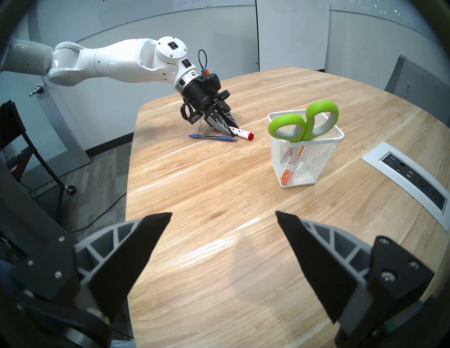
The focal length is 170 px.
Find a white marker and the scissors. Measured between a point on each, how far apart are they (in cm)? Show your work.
White marker: at (241, 133), depth ≈ 43.4 cm
Scissors: at (303, 131), depth ≈ 19.9 cm
Offset in the image plane ≈ 6.8 cm
Depth offset = 43.4 - 19.9 = 23.5 cm
Distance = sqrt(offset in the image plane^2 + depth offset^2) = sqrt(6.8^2 + 23.5^2) = 24.5 cm
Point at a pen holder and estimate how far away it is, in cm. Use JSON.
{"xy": [299, 162], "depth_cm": 25.6}
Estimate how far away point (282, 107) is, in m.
0.558
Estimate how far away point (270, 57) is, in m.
1.924
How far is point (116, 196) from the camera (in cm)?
138.6
